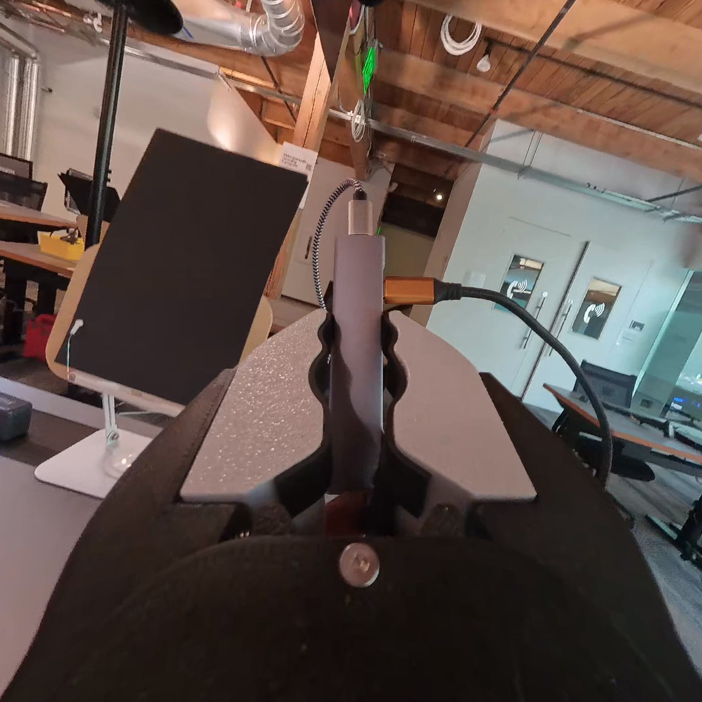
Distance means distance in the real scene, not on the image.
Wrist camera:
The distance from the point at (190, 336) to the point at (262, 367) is 0.516m.
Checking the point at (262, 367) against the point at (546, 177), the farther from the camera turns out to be the point at (546, 177).
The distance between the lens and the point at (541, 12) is 2.249m.
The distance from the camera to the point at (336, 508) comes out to 0.121m.
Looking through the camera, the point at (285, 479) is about 0.068m away.
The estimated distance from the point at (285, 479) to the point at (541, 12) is 3.565m.
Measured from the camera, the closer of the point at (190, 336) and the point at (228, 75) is the point at (190, 336).
